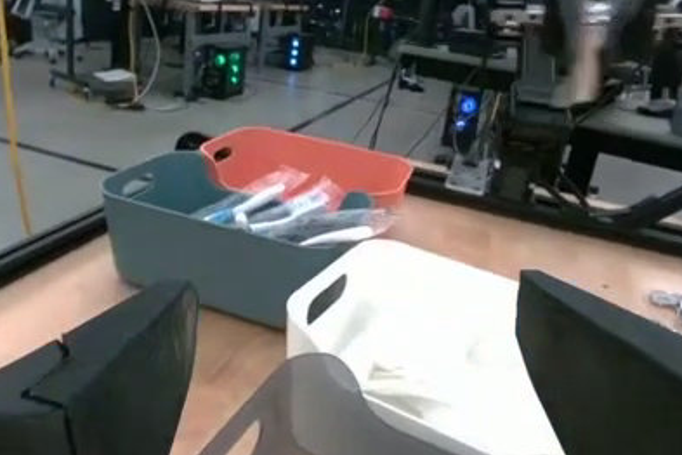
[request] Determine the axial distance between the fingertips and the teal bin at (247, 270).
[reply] Approx. 25.4 cm
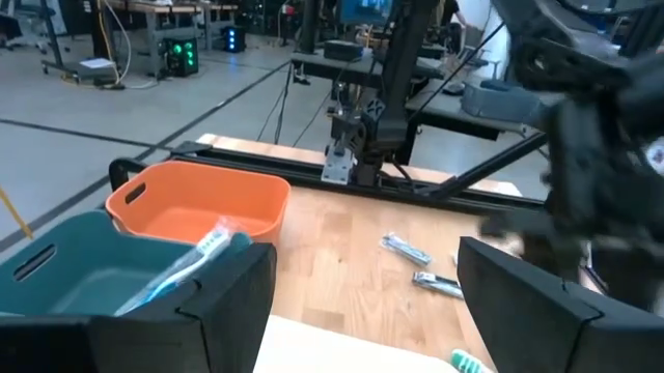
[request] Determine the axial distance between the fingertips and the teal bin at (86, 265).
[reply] Approx. 22.1 cm
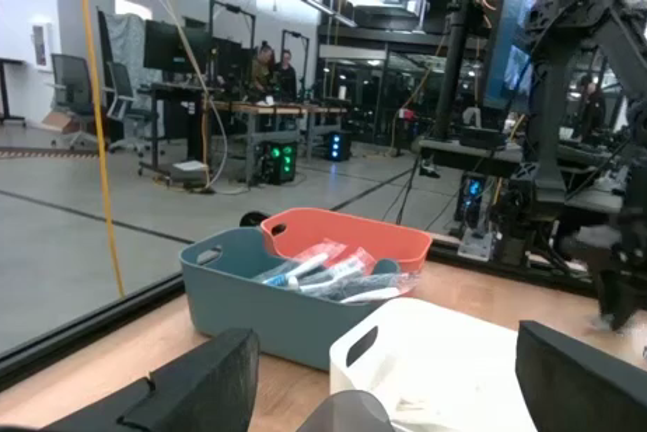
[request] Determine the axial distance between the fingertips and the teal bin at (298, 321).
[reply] Approx. 25.3 cm
